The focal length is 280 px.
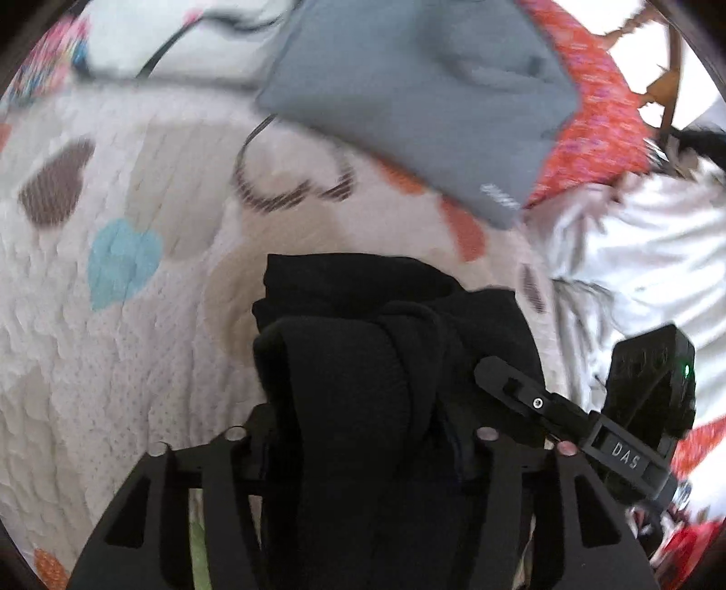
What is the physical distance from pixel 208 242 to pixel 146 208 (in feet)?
0.172

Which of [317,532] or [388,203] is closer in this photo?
[317,532]

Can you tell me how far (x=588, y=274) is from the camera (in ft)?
1.308

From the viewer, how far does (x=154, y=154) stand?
138 mm

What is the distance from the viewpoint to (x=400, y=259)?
0.201 meters

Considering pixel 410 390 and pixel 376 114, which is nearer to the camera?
pixel 410 390

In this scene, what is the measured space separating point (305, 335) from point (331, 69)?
0.773 ft

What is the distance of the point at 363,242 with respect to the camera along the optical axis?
0.212 metres

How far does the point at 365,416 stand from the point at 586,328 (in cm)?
49.7

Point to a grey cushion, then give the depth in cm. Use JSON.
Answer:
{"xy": [417, 91], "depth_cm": 21.6}

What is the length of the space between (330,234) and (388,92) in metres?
0.162

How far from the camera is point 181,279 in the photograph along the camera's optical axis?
13.3 cm

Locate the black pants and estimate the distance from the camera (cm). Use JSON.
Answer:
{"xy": [363, 345], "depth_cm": 11.3}

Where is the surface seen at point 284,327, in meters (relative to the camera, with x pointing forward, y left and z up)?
(0.103, 0.029, -0.008)

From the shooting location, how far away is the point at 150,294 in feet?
0.396

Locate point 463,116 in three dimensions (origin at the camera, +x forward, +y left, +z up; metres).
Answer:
(0.245, -0.113, 0.211)

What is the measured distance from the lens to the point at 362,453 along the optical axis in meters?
0.093

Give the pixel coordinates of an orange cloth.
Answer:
(599,113)

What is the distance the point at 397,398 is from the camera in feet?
0.348

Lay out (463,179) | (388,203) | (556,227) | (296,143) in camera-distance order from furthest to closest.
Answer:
(556,227)
(463,179)
(388,203)
(296,143)
